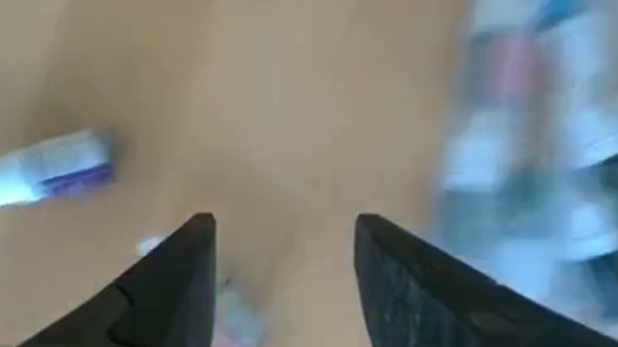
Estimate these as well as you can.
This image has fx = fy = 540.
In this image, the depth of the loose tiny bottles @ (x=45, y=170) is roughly 0.151 m.
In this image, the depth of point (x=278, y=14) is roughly 0.181 m.
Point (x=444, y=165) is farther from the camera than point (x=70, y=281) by 0.026 m.
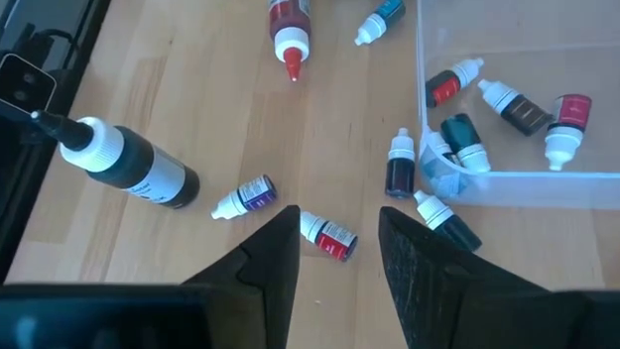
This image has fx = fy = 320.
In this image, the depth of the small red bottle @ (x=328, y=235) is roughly 0.204 m.
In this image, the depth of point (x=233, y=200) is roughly 0.225 m.
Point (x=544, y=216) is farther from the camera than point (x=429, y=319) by 0.128 m.
